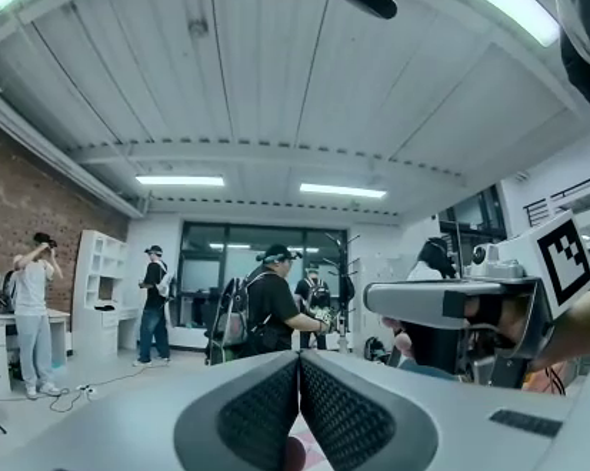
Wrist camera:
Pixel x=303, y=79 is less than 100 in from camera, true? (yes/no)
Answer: yes
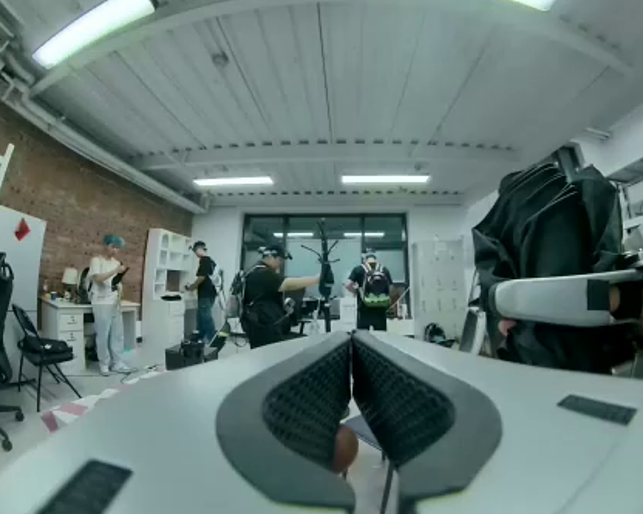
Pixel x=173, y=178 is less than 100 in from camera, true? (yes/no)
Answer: no
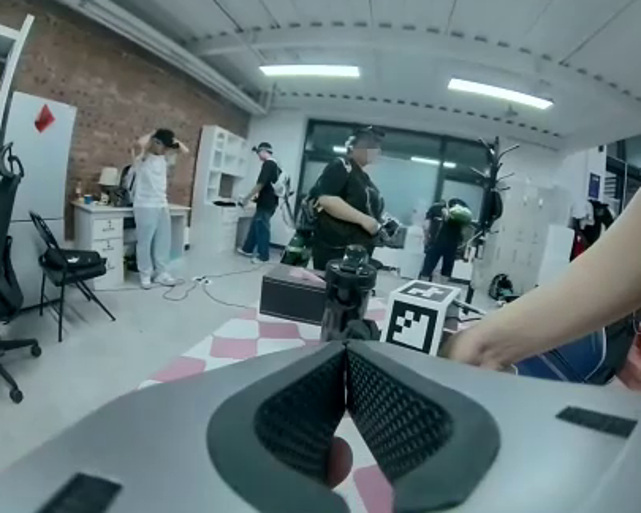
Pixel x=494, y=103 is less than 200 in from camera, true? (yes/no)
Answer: yes
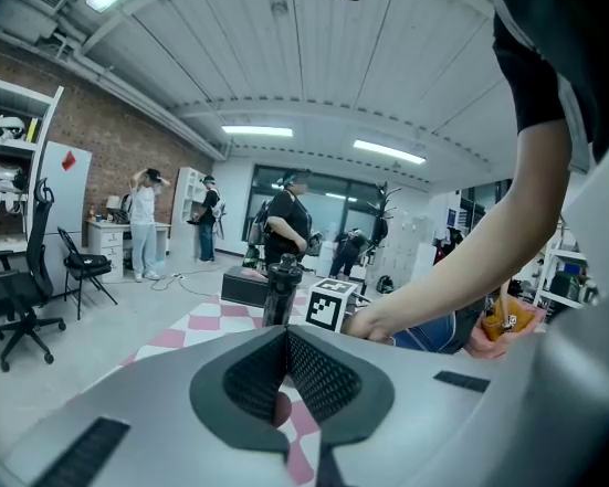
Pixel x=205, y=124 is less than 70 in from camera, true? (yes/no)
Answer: no
